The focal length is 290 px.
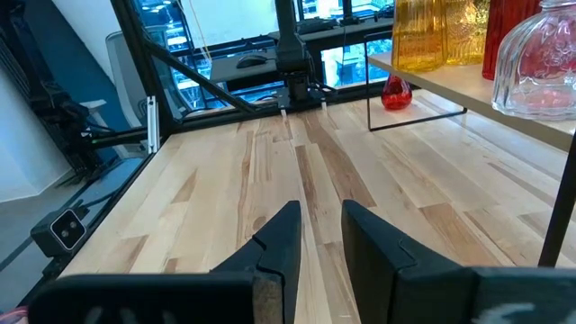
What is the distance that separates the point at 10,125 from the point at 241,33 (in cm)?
226.2

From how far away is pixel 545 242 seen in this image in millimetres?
206

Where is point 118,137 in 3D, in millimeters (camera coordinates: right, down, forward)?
(-474, -70, 786)

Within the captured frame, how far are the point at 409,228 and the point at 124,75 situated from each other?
1722 mm

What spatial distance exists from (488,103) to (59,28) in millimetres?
3727

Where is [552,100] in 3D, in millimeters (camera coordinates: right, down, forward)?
(167, -40, 187)

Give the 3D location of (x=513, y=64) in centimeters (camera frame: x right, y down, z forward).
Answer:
(15.1, -6.8, 19.9)

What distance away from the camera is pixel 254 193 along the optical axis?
453 millimetres

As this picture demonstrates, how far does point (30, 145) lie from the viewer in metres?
2.64

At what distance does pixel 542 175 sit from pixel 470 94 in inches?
8.47

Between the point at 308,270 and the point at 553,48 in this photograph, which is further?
the point at 308,270

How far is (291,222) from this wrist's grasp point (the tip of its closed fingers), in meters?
0.03

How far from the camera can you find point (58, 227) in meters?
0.37

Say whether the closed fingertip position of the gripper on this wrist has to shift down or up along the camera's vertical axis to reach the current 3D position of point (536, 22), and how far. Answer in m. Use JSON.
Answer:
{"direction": "up", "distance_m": 0.112}

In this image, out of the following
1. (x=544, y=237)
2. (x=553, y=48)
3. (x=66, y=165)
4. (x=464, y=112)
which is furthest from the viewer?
(x=66, y=165)

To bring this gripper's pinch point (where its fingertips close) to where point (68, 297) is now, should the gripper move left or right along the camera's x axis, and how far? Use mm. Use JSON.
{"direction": "left", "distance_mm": 39}

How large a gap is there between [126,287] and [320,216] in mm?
351

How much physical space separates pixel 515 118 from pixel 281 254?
0.22m

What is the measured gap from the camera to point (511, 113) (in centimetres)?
20.6

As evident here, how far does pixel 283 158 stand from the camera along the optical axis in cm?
54.6

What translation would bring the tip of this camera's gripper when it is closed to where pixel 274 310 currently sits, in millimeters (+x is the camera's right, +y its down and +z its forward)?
(-14, 8, -57)

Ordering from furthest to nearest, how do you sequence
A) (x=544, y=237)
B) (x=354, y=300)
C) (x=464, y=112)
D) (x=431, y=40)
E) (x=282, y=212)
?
(x=464, y=112), (x=431, y=40), (x=544, y=237), (x=354, y=300), (x=282, y=212)

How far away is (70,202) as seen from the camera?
2412 millimetres

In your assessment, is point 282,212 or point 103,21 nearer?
point 282,212

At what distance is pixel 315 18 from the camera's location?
49.27 inches

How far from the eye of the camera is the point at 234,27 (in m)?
3.13

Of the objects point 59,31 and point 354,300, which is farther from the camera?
point 59,31
